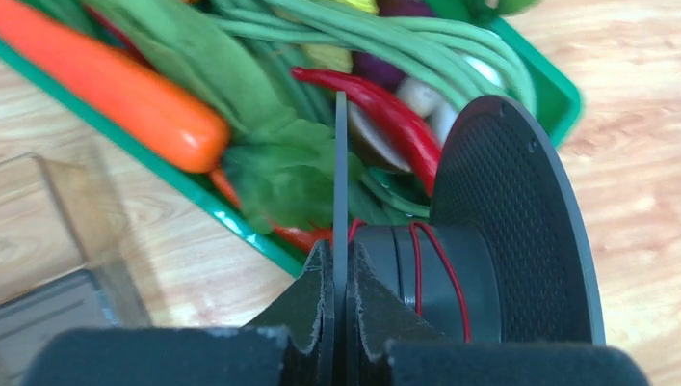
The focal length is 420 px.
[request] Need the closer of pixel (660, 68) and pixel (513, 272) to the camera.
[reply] Pixel (513, 272) is nearer the lens.
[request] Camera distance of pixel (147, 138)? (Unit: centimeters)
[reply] It's about 26.7 centimeters away.
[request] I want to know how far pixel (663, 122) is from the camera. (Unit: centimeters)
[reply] About 40.3 centimeters.
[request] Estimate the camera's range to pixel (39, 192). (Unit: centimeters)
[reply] I'd say 32.2 centimeters.
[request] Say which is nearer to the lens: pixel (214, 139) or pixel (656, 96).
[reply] Pixel (214, 139), by the look of it.
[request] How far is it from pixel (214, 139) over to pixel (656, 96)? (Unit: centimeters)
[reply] approx 41.7 centimeters
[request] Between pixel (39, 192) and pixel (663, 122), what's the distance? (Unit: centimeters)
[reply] Roughly 56.2 centimeters in a straight line.
